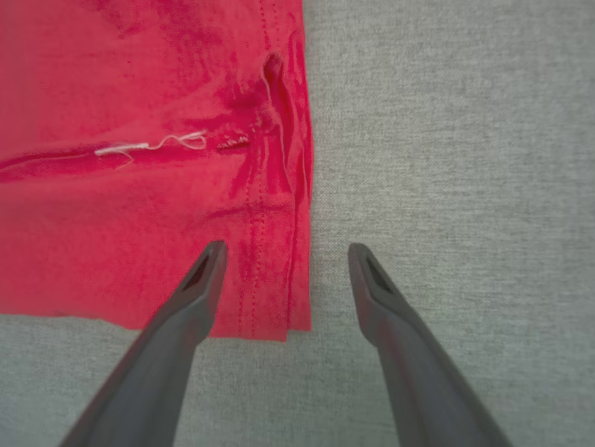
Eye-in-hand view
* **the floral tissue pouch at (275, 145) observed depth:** Not in frame
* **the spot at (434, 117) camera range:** 124 mm
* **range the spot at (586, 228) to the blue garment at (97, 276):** Not in frame
